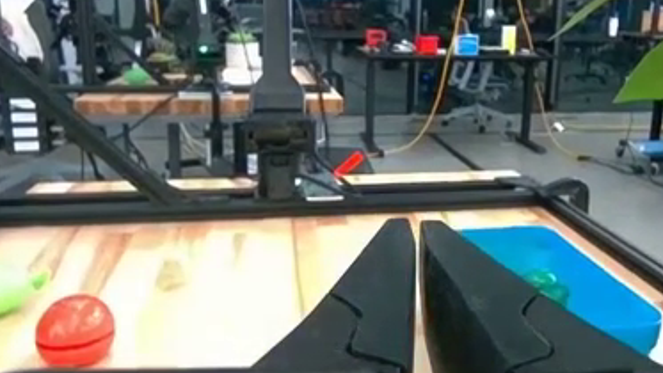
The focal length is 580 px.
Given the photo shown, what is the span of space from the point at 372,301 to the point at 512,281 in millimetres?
20

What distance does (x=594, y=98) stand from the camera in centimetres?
522.3

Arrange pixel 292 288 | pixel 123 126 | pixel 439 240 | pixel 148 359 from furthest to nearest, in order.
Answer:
pixel 123 126 > pixel 292 288 > pixel 148 359 > pixel 439 240

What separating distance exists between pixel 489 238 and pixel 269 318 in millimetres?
213

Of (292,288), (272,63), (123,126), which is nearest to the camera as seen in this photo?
(292,288)

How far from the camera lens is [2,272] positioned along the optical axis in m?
0.52

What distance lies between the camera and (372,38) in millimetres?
4574

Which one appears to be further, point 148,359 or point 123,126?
point 123,126

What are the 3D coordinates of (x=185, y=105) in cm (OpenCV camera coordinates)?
(-41.7, -23.5, 169.3)

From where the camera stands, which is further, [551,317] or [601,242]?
[601,242]

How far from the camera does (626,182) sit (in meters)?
3.77

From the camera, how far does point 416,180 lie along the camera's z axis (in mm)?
867

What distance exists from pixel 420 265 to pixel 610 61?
5.81m

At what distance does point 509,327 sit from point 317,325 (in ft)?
0.07

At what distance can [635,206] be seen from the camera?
332.5cm

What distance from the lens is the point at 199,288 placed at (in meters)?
0.57

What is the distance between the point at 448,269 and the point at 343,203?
2.240 ft

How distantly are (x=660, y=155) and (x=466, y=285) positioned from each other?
4.52 meters

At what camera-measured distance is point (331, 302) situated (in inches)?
2.91

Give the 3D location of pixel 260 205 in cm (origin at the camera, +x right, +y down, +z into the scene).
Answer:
(-8.9, 2.3, 75.4)

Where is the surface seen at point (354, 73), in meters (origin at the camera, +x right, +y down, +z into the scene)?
(0.204, -0.966, 4.898)

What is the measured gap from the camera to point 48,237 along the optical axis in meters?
0.69

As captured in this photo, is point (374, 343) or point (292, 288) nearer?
point (374, 343)
